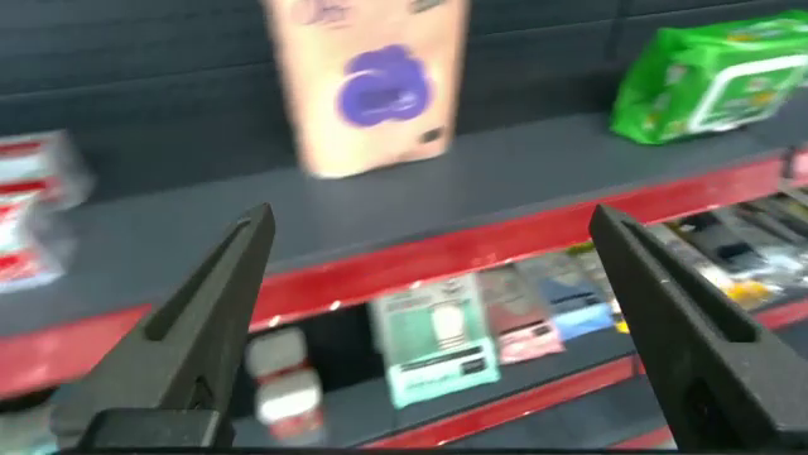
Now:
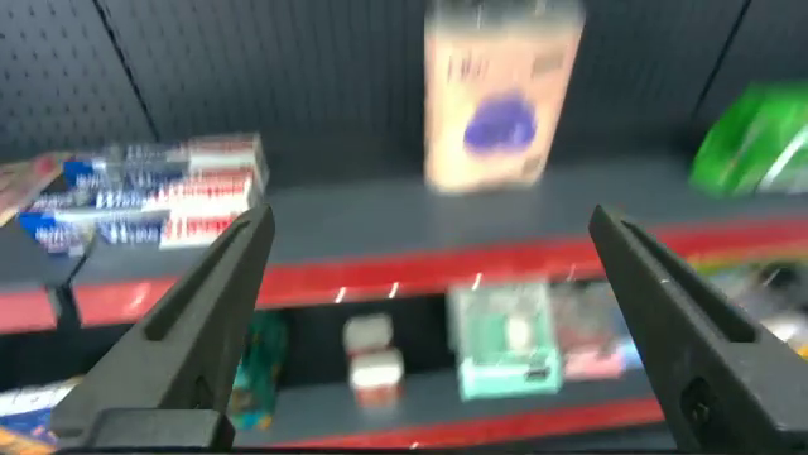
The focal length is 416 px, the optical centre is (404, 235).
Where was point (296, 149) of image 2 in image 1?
[135, 142]
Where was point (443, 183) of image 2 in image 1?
[322, 166]
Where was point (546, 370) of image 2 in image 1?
[482, 359]
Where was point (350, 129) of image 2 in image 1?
[210, 109]
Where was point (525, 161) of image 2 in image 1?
[424, 129]
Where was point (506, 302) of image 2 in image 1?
[431, 292]
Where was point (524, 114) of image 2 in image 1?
[413, 67]
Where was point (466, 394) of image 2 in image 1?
[398, 400]
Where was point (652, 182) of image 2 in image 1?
[572, 140]
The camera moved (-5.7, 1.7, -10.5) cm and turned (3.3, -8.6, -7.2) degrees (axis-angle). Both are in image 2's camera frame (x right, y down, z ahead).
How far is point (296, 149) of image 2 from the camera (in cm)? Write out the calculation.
Match in image 1: (135, 142)
Lens distortion: small
Corrected for the turn = (135, 142) rotated by (-3.3, 8.6, 7.2) degrees = (229, 147)
Disparity in x = 229 - 296 = -67 px
Pixels from centre = 229 - 404 = -175 px
Depth = (focal length × move right - pixels from centre × move ahead) / disparity = (416 × (-5.7) - (-175) × (-10.5)) / (-67) = (-2371.2 - 1837.5) / (-67) = -4208.7 / (-67) = 62.8 cm
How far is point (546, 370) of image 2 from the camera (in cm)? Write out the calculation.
Match in image 1: (482, 359)
Lens distortion: small
Corrected for the turn = (482, 359) rotated by (-3.3, 8.6, 7.2) degrees = (532, 404)
Disparity in y = 404 - 370 = 34 px
Pixels from centre = 404 - 235 = 169 px
Depth = (focal length × move down - pixels from centre × move ahead) / disparity = (416 × 1.7 - 169 × (-10.5)) / 34 = (707.2 - (-1774.5)) / 34 = 2481.7 / 34 = 73.0 cm
